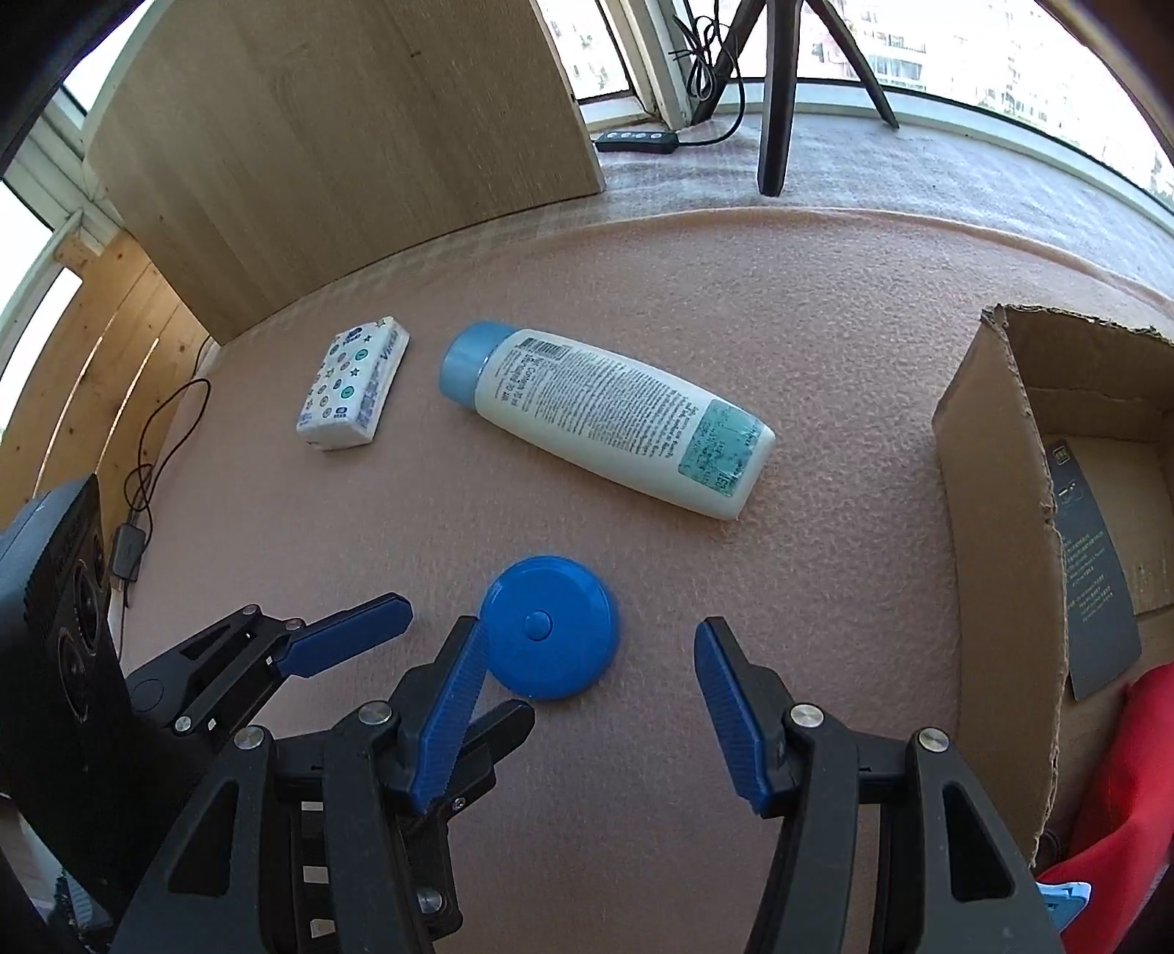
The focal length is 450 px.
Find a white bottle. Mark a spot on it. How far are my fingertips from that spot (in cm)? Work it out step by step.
Where the fingertips would meet: at (593, 633), depth ≈ 12.9 cm
White bottle: at (613, 415), depth ≈ 15.2 cm
Ahead = object depth − fingertip depth = 15.2 − 12.9 = 2.3 cm
Right of the fingertips ≈ 0.7 cm
Down from the fingertips ≈ -6.8 cm
Straight-line distance = √(ahead² + right² + down²) = √(2.3² + 0.7² + (-6.8)²) = 7.2 cm
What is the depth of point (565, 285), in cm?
22.4
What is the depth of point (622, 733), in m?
0.138
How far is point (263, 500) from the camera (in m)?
0.255
